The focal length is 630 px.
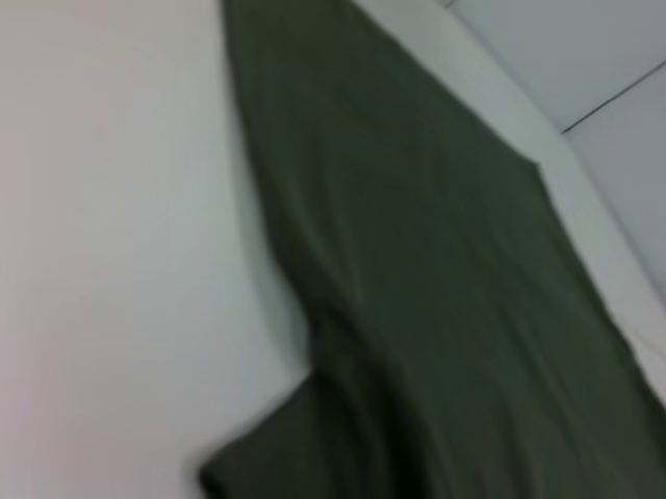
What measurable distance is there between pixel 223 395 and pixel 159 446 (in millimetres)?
33

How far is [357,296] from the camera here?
30.5 centimetres

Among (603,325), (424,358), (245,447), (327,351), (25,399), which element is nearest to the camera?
(25,399)

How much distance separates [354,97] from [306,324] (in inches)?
9.52

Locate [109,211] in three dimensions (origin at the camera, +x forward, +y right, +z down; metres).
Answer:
(0.218, -0.074, -0.014)

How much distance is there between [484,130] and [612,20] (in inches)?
22.22

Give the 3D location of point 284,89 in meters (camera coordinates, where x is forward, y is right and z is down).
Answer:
(0.377, -0.025, -0.097)

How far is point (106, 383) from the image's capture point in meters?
0.179

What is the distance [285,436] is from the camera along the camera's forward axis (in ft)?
0.718

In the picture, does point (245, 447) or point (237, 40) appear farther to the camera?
point (237, 40)

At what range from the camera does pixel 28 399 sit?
0.160m

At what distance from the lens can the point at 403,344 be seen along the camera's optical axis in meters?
0.313

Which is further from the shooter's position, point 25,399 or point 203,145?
point 203,145

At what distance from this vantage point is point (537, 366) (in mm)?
433

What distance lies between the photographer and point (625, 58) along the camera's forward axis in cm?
116.0

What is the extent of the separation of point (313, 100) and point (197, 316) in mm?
220

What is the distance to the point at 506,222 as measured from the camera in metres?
0.577

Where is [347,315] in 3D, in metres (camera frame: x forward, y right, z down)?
(0.282, 0.009, 0.028)

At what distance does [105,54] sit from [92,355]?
5.67 inches

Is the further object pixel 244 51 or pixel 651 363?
pixel 651 363

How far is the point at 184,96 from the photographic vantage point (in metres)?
0.296

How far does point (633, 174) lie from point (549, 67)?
9.59 inches

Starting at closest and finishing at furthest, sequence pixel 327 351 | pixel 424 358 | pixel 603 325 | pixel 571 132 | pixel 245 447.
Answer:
pixel 245 447 → pixel 327 351 → pixel 424 358 → pixel 603 325 → pixel 571 132
